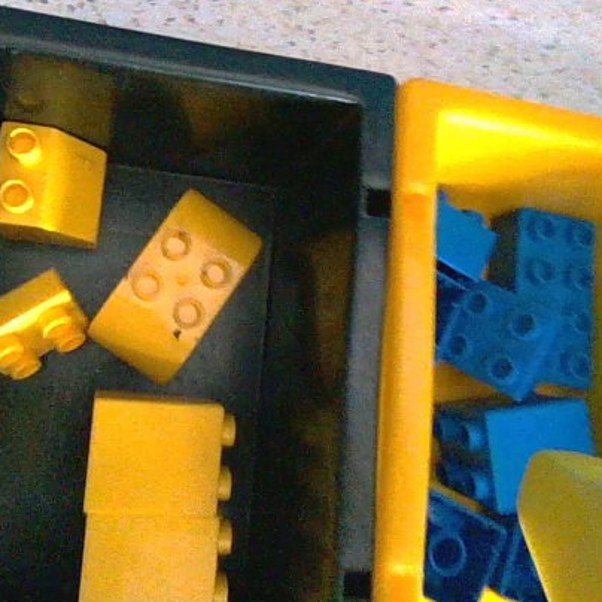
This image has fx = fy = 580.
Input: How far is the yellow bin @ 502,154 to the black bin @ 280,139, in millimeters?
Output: About 63 mm.
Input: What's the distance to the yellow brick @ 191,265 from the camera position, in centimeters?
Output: The camera is 19.0 cm from the yellow brick @ 191,265.
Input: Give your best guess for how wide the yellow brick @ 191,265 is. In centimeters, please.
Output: Maybe 3.1 cm.
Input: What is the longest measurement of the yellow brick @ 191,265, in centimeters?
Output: Maybe 6.0 cm.
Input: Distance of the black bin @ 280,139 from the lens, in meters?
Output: Maybe 0.169 m.
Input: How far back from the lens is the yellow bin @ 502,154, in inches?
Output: It's 6.4 in away.
